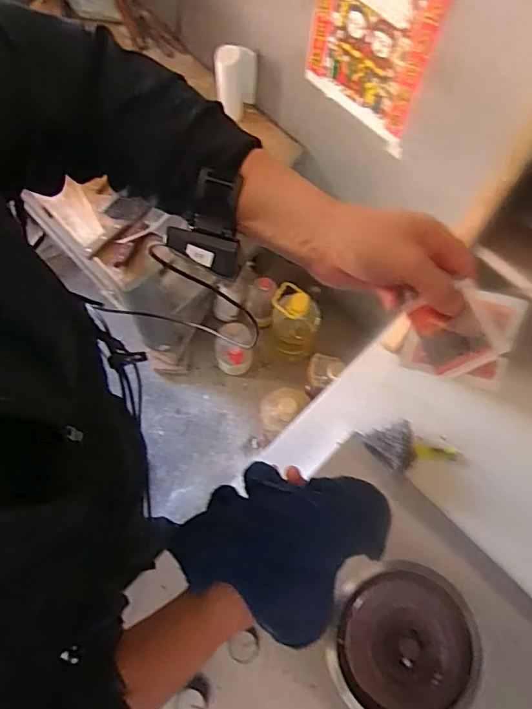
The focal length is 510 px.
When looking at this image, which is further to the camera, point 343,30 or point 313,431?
point 343,30

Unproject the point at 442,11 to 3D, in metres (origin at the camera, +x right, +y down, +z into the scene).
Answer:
(0.278, -0.540, 0.805)

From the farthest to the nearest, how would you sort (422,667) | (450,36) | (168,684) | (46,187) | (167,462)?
(167,462) > (450,36) > (422,667) > (46,187) > (168,684)

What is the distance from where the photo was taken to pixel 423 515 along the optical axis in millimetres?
819

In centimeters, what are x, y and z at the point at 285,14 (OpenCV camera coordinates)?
(4.2, -72.8, 109.4)

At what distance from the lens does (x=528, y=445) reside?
2.675 ft

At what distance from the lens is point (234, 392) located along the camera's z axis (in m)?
1.711

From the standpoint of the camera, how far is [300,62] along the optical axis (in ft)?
3.732

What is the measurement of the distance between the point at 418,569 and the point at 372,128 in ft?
2.840

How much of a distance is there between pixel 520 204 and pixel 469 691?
2.002 feet

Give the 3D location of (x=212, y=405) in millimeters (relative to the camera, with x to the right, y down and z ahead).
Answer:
(-176, 168, 1692)

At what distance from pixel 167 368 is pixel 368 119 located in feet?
3.283

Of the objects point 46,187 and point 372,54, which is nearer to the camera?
point 46,187

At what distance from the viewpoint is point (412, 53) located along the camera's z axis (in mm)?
895

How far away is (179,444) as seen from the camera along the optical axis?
1619mm

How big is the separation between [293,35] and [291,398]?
0.843m

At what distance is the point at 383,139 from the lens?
3.549 ft

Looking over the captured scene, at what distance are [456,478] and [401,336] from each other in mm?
248

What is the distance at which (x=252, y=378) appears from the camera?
5.644 ft

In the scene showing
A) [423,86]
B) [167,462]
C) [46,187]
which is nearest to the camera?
[46,187]

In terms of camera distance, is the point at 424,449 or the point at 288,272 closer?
the point at 424,449

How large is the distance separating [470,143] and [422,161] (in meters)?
0.132

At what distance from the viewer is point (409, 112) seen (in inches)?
38.53
